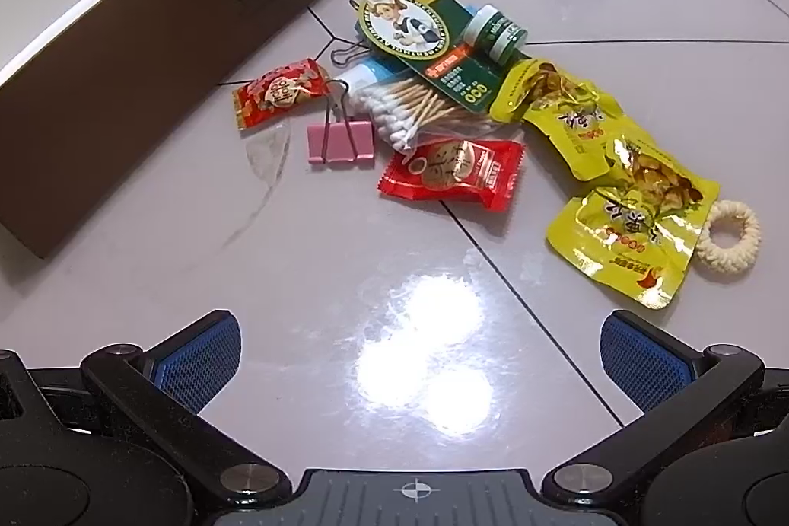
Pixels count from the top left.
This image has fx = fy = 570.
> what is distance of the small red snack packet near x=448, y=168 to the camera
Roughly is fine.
Roughly 33 cm
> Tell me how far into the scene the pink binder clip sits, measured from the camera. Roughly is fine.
Roughly 35 cm
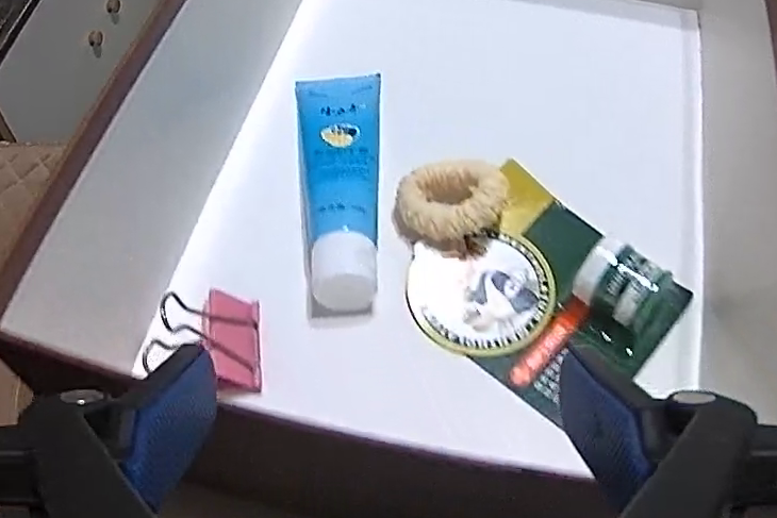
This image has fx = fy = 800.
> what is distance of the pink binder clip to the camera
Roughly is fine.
Roughly 33 cm
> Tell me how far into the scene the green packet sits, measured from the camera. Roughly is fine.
Roughly 34 cm
